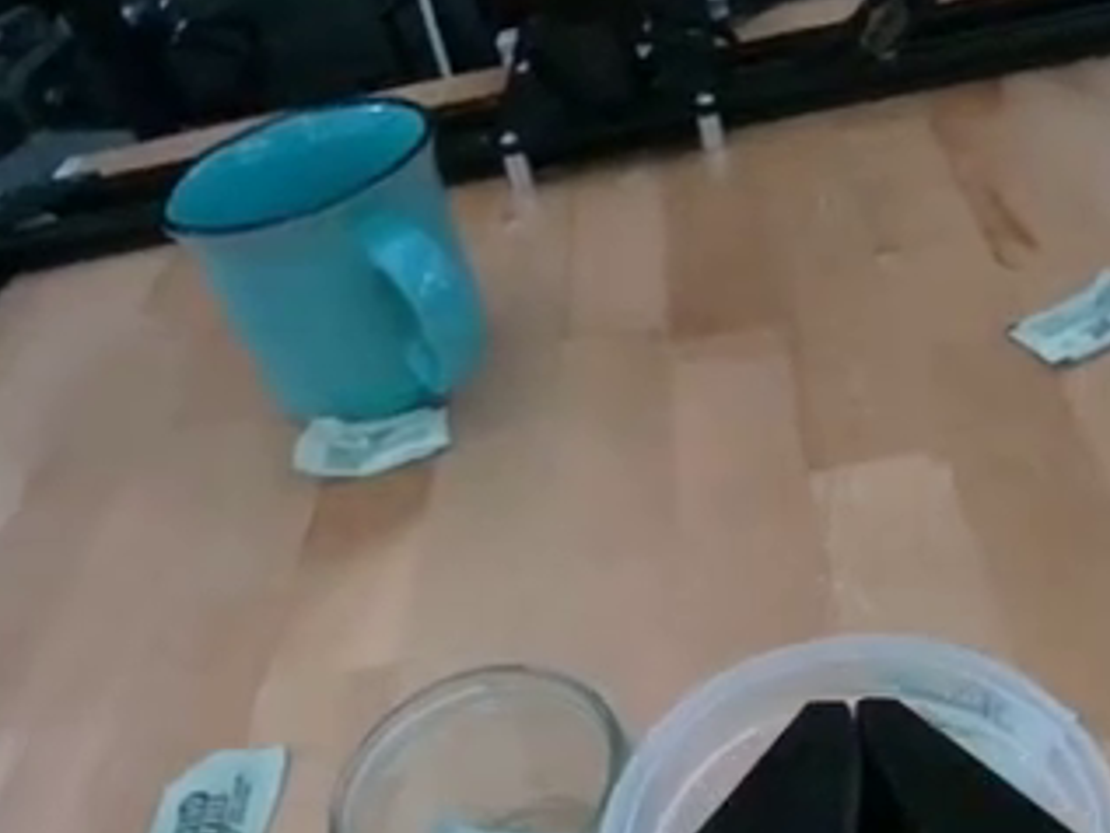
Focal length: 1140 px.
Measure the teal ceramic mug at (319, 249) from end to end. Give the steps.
Physical span: about 12.7 cm
Edges: (282, 117), (366, 417)
Span in the image = sqrt((366 - 282)^2 + (417 - 117)^2) = 312 px
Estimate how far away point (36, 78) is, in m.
2.582
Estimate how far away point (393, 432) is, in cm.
45.2
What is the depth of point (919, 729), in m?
0.098
